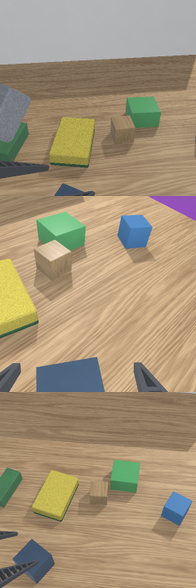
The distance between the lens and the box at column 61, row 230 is 37 centimeters.
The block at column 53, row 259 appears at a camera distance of 31 centimeters.
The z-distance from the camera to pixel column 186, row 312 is 33 centimeters.
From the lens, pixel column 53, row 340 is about 27 centimeters away.
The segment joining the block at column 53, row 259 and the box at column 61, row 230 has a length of 8 centimeters.
